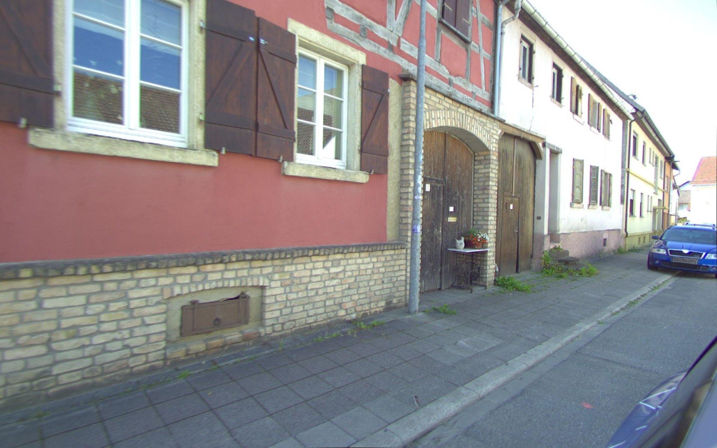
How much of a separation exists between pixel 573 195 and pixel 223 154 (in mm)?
11680

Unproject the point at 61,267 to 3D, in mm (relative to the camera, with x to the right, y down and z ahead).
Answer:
(-2090, 327, 2655)

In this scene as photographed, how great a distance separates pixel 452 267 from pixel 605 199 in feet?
37.0

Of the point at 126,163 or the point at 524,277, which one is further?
the point at 524,277

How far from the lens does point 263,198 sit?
3964mm

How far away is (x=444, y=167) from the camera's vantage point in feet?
22.6

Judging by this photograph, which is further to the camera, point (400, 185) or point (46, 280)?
point (400, 185)

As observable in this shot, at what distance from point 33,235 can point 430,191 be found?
5420 millimetres

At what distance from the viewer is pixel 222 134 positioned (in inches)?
139

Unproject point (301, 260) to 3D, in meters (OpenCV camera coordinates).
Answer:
(-0.59, 0.45, 4.20)

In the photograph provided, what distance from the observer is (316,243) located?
4487 mm

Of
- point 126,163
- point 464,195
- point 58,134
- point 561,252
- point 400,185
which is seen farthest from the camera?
point 561,252

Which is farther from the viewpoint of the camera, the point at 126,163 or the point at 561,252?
the point at 561,252

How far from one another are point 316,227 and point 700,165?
249 ft

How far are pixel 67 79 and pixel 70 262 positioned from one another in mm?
1322

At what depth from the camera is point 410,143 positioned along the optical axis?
18.2 feet

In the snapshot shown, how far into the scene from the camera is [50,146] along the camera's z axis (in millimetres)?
2661

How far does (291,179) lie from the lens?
4197 millimetres

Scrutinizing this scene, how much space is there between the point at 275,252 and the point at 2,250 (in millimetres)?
2075

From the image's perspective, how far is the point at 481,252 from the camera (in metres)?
7.54

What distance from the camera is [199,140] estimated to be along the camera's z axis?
3.49 m

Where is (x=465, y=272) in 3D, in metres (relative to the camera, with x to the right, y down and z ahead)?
(2.16, 0.99, 7.19)

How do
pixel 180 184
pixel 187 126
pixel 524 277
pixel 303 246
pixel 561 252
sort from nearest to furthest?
pixel 180 184 < pixel 187 126 < pixel 303 246 < pixel 524 277 < pixel 561 252
